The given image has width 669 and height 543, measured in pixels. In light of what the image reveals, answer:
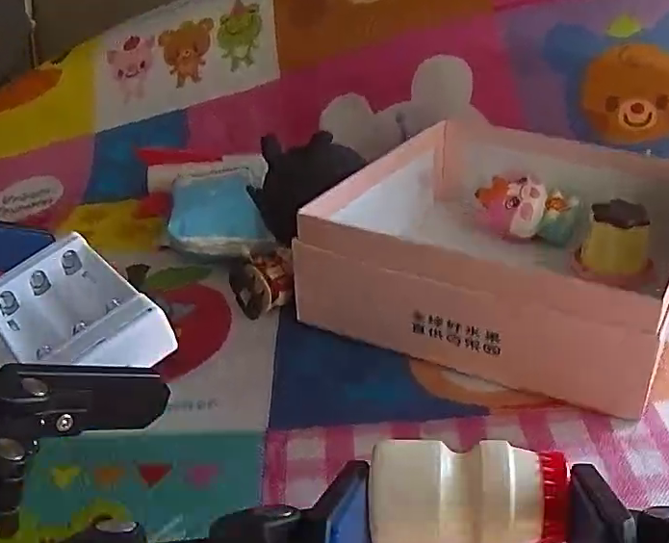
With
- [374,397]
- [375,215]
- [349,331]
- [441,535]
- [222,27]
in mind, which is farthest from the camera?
[222,27]

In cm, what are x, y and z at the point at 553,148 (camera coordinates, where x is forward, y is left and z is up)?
(48.4, -15.2, 8.8)

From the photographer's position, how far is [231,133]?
24.53 inches

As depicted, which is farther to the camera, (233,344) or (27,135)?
(27,135)

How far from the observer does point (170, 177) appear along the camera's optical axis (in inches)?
22.06

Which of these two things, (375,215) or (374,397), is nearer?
(374,397)

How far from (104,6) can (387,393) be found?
1.291 metres

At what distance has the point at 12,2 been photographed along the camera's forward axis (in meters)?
1.375

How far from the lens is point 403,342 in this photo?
1.225 feet

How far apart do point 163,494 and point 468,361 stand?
0.163 metres

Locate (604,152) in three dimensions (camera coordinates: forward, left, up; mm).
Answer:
(465, -183, 84)

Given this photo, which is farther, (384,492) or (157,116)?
(157,116)

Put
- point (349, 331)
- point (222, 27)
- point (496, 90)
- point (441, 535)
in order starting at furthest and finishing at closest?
1. point (222, 27)
2. point (496, 90)
3. point (349, 331)
4. point (441, 535)

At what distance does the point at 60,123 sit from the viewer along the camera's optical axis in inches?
26.17

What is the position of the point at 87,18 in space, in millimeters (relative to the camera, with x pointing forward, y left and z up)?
(1395, 538, 528)

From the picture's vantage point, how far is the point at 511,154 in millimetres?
501

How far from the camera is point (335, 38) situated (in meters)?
0.597

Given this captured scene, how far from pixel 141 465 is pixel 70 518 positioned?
44 mm

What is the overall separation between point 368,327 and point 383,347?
0.044 feet

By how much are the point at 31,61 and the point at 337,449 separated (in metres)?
1.423

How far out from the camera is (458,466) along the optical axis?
12.6 centimetres

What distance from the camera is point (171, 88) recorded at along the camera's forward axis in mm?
647
